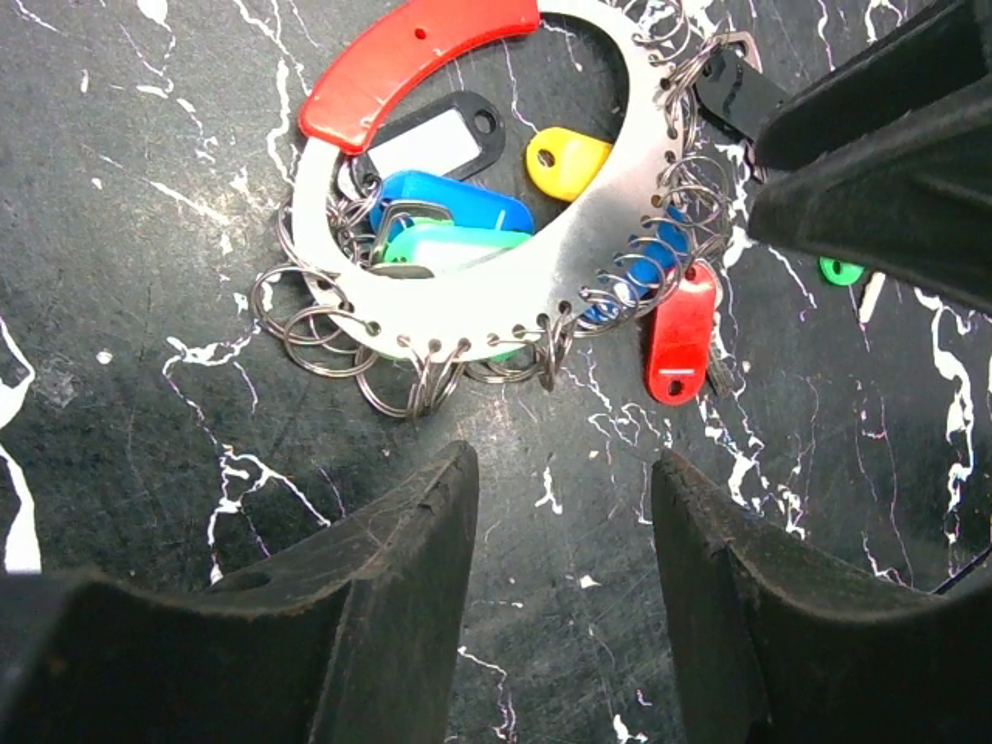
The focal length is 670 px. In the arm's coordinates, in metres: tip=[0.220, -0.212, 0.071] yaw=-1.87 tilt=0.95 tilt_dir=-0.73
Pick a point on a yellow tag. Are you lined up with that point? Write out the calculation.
Yellow tag: at (563, 155)
Where the gripper would land if lowered vertically: (466, 429)
Gap right in the image ≈ 0.027 m
Gap up in the image ≈ 0.082 m
Image right, in the arm's axes = (cos(yaw), sin(yaw)) = (cos(-1.87), sin(-1.87)) = (-0.295, -0.956)
Image up, in the arm's axes = (-sin(yaw), cos(yaw)) = (0.956, -0.295)
Move = gap right · image right + gap up · image up = 0.027 · (-0.295, -0.956) + 0.082 · (0.956, -0.295) = (0.070, -0.050) m
Target = tip + move = (0.220, -0.212) + (0.070, -0.050) = (0.290, -0.262) m
Distance to move = √(0.070² + (-0.050)²) = 0.086 m
Lined up (within 0.02 m)? 0.086 ≥ 0.02, so no
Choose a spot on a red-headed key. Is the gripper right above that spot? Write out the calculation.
Red-headed key: at (682, 324)
Where the gripper would land if lowered vertically: (466, 429)
Gap right in the image ≈ 0.072 m
Gap up in the image ≈ 0.032 m
Image right, in the arm's axes = (cos(yaw), sin(yaw)) = (cos(-1.87), sin(-1.87)) = (-0.295, -0.956)
Image up, in the arm's axes = (-sin(yaw), cos(yaw)) = (0.956, -0.295)
Move = gap right · image right + gap up · image up = 0.072 · (-0.295, -0.956) + 0.032 · (0.956, -0.295) = (0.009, -0.078) m
Target = tip + move = (0.220, -0.212) + (0.009, -0.078) = (0.229, -0.290) m
Distance to move = √(0.009² + (-0.078)²) = 0.079 m
Lined up (within 0.02 m)? 0.079 ≥ 0.02, so no
